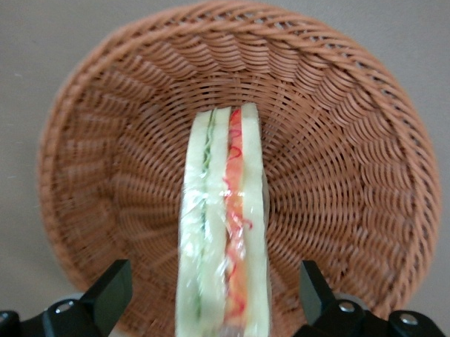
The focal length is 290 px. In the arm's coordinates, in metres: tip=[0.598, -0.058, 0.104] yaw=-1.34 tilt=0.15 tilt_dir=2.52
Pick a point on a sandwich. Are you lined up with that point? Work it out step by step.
Sandwich: at (222, 228)
Going straight down, the gripper lands at: (217, 264)
Gap right in the picture ≈ 0.003 m
Gap up in the picture ≈ 0.023 m
Picture right, in the arm's axes = (cos(yaw), sin(yaw)) = (cos(-1.34), sin(-1.34)) = (0.229, -0.973)
Picture up, in the arm's axes = (-sin(yaw), cos(yaw)) = (0.973, 0.229)
Move = gap right · picture right + gap up · picture up = 0.003 · (0.229, -0.973) + 0.023 · (0.973, 0.229) = (0.023, 0.002) m
Target = tip + move = (0.598, -0.058) + (0.023, 0.002) = (0.621, -0.056) m
Distance to move = √(0.023² + 0.002²) = 0.023 m
Lined up (within 0.02 m)? 0.023 ≥ 0.02, so no
